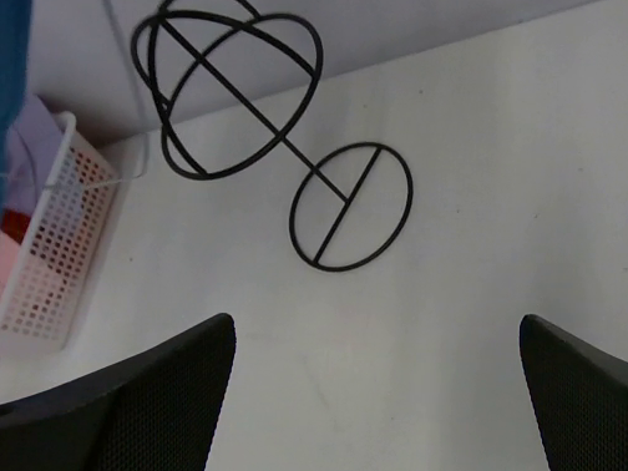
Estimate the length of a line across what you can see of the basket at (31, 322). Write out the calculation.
Actual size ~ 28.9 cm
Opposite edges: (18, 356), (88, 145)
Apparent size = sqrt((88 - 18)**2 + (356 - 145)**2) = 222 px
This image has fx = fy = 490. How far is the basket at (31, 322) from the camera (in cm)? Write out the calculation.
Depth = focal length * actual size / apparent size = 490 * 28.9 / 222 = 63.8 cm
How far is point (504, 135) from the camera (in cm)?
43.9
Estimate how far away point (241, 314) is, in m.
0.517
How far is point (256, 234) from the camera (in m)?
0.548
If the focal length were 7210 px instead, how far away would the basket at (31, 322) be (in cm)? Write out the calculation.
Depth = focal length * actual size / apparent size = 7210 * 28.9 / 222 = 938.6 cm
